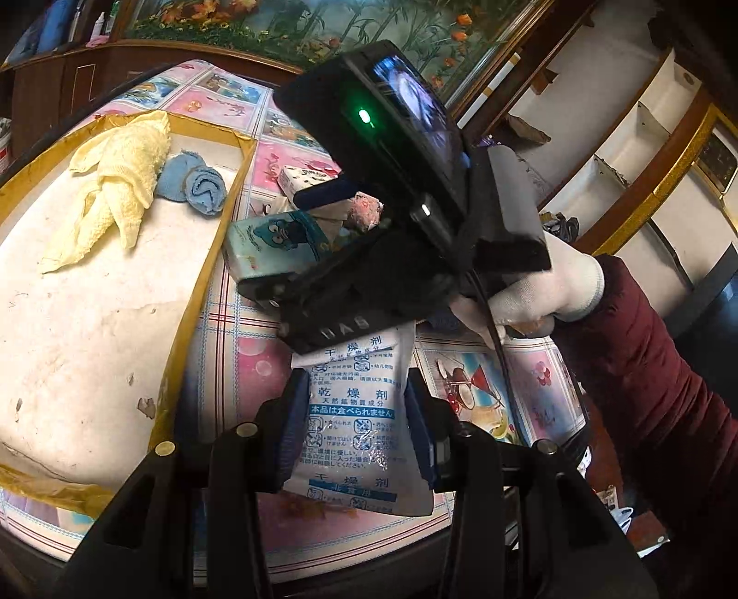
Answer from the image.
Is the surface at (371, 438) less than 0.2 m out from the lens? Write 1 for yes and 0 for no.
1

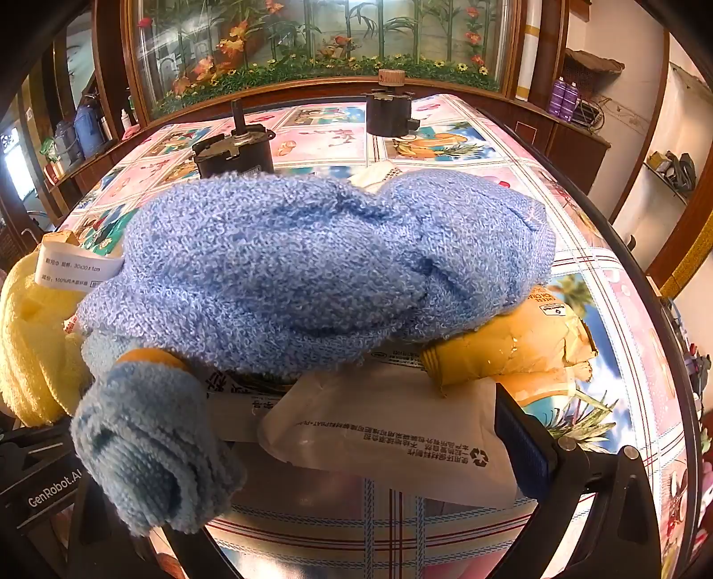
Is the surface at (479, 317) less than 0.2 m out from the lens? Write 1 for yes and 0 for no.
1

